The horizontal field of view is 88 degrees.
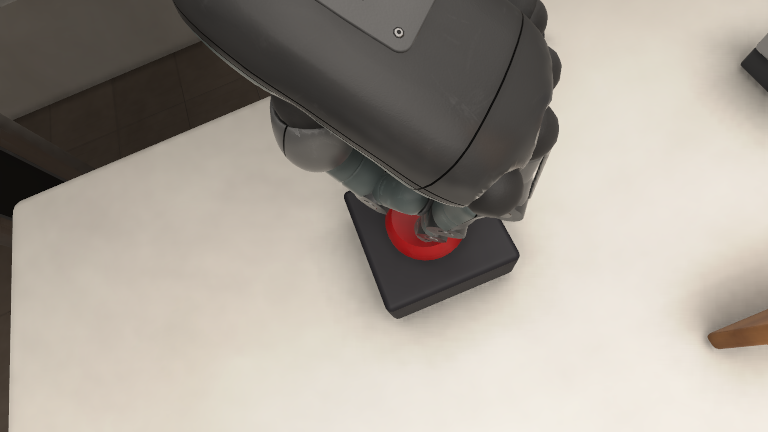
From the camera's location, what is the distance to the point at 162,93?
1678mm

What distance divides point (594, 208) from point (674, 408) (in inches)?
5.17

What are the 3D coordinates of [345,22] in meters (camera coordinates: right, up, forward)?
(-0.010, 0.052, 0.108)

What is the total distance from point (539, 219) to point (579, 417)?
0.423ft

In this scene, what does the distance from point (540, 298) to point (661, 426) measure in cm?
9.5

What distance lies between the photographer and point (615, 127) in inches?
12.09

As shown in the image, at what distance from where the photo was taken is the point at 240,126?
1.199 feet

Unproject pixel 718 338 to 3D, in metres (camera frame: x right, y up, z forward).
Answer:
(0.197, -0.072, 0.235)

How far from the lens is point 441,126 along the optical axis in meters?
0.114

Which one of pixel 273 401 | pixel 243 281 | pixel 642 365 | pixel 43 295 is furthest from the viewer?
pixel 43 295

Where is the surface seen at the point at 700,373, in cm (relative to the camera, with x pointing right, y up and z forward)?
(19.0, -9.5, 24.0)

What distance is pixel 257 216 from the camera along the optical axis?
328mm

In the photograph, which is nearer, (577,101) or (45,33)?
(577,101)

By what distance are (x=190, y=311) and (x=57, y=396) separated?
0.114m

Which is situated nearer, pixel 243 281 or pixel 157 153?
pixel 243 281

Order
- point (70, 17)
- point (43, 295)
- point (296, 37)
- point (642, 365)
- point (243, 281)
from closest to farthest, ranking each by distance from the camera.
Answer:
point (296, 37), point (642, 365), point (243, 281), point (43, 295), point (70, 17)

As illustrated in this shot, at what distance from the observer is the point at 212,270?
0.316 m

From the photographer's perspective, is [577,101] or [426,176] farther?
[577,101]

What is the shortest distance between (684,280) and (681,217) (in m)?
0.045

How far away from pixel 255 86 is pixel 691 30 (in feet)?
5.060

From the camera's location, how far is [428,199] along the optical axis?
18.6cm

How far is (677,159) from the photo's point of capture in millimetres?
290

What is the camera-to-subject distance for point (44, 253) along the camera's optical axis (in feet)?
1.140
